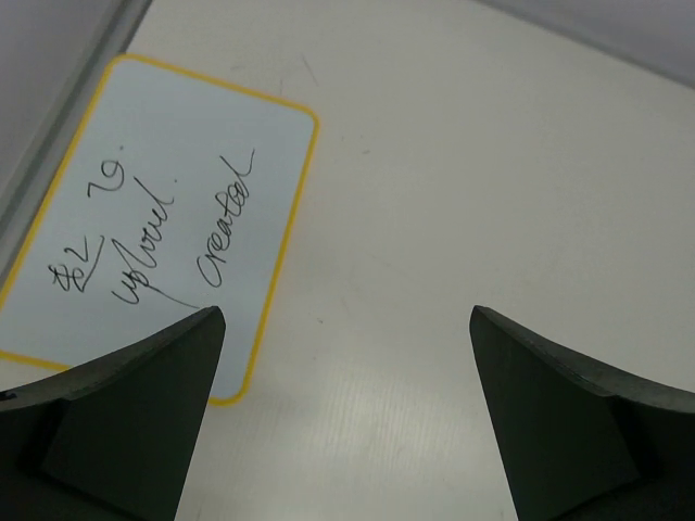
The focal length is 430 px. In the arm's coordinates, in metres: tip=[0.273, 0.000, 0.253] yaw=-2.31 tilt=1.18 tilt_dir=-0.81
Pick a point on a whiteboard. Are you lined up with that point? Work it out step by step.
Whiteboard: at (163, 221)
Spot straight below the gripper: (299, 363)
Error right in the picture ≈ -0.129 m
Error up in the picture ≈ 0.123 m
Picture right, in the arm's axes = (cos(yaw), sin(yaw)) = (cos(-2.31), sin(-2.31)) = (-0.674, -0.739)
Picture up, in the arm's axes = (-sin(yaw), cos(yaw)) = (0.739, -0.674)
Move = error right * picture right + error up * picture up = -0.129 * (-0.674, -0.739) + 0.123 * (0.739, -0.674) = (0.178, 0.012) m
Target = tip + move = (0.273, 0.000) + (0.178, 0.012) = (0.451, 0.012) m
Length of the move = sqrt(0.178^2 + 0.012^2) = 0.178 m
Lined up (within 0.02 m)? 0.178 >= 0.02, so no
